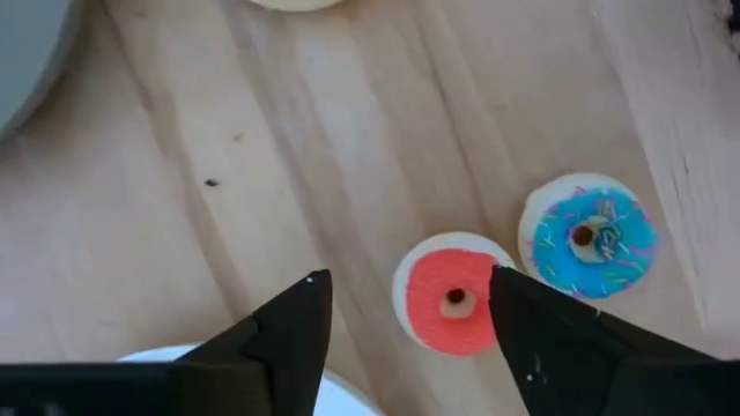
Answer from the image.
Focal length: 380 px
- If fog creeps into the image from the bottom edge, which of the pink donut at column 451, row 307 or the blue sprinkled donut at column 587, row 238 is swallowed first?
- The pink donut.
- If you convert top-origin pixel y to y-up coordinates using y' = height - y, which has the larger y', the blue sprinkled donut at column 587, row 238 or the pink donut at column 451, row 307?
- The blue sprinkled donut.
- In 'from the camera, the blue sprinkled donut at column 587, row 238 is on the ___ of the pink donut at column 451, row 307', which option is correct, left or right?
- Right.
